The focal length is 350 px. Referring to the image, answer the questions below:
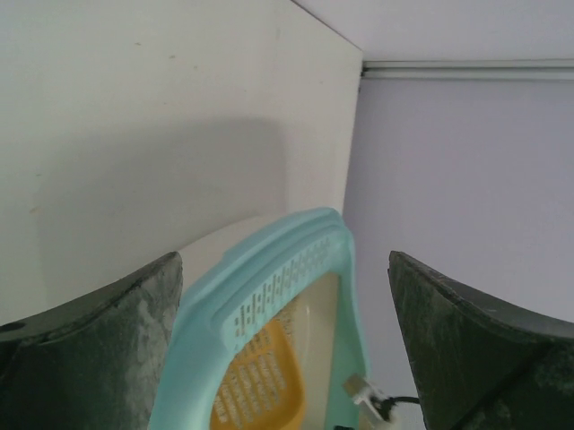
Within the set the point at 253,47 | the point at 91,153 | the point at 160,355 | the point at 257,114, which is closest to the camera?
the point at 160,355

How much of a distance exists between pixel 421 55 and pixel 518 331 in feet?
2.133

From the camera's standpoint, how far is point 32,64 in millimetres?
203

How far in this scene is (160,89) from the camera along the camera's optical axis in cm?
28.1

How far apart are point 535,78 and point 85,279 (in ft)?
2.314

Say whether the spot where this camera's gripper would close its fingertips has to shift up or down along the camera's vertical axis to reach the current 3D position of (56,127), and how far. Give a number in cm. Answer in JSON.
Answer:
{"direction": "up", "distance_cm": 7.5}

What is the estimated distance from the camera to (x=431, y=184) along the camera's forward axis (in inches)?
27.41

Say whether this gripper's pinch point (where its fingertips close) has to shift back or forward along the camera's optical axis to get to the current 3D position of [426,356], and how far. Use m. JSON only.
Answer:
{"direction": "back", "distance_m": 0.040}

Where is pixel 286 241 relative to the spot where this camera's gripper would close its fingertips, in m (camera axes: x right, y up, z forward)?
(-0.001, -0.005, 0.175)

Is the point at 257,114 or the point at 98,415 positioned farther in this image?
the point at 257,114

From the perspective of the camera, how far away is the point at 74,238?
244mm

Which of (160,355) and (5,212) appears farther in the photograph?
(5,212)

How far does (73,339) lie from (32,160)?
18.8 centimetres

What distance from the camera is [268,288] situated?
29.0cm

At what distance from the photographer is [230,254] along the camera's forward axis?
0.282 metres

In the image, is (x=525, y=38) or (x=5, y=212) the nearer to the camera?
(x=5, y=212)

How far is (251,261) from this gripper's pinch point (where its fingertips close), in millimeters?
143

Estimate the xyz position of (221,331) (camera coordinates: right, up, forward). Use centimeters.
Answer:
(-4.7, -8.2, 24.4)

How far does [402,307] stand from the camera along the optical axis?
13.0cm

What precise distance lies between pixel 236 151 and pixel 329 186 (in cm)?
27.9

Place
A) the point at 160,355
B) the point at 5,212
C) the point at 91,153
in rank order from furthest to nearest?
1. the point at 91,153
2. the point at 5,212
3. the point at 160,355

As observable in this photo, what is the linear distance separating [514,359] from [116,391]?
3.74 inches

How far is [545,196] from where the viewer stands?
60.3 centimetres

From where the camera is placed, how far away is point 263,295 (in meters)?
0.284

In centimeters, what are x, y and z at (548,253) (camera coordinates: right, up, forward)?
(45.9, -6.8, 61.2)

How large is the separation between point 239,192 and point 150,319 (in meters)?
0.293

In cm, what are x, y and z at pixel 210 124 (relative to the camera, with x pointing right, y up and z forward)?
(-7.7, 8.9, 33.7)
